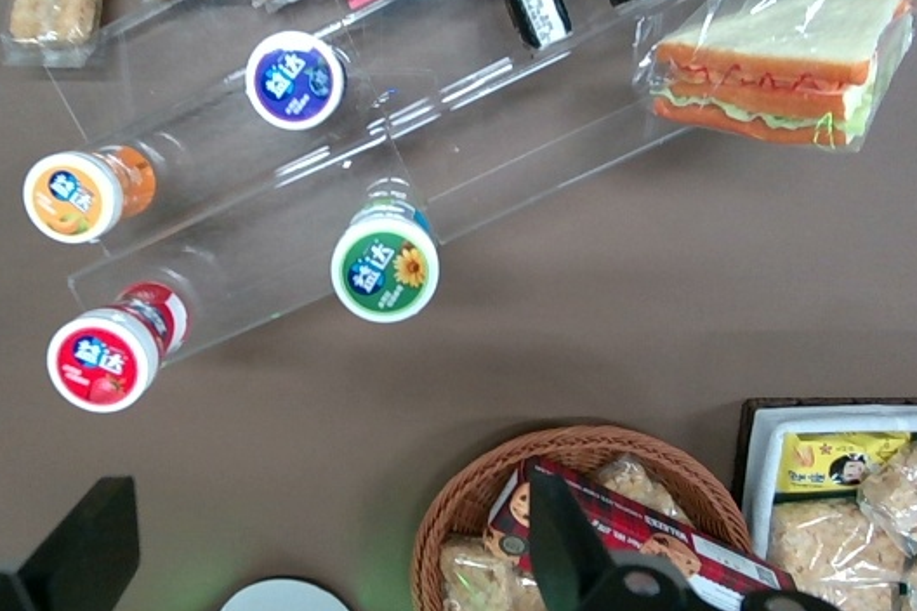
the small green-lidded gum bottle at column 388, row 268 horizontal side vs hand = right
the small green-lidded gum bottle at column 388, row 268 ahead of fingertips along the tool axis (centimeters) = 18.9
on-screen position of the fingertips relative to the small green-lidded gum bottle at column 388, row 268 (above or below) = below
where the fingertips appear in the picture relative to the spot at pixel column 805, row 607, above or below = above
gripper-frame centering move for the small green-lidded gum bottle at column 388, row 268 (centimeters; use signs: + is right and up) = [1.2, 2.2]
